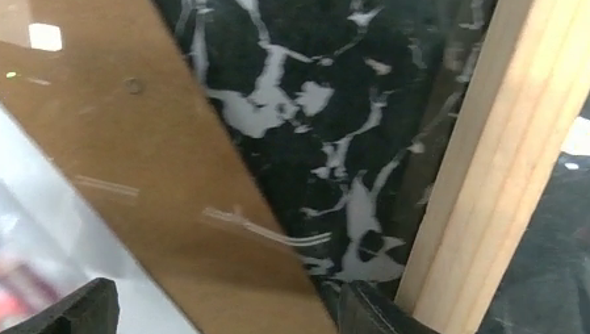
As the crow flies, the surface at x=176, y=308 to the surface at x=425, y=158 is 7.9cm.
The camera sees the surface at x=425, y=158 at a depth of 13.3cm.
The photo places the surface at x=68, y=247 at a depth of 15.2cm.
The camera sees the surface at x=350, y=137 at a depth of 13.2cm.
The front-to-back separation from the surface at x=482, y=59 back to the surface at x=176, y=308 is 3.9cm.
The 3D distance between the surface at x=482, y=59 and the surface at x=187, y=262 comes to 8.7cm.
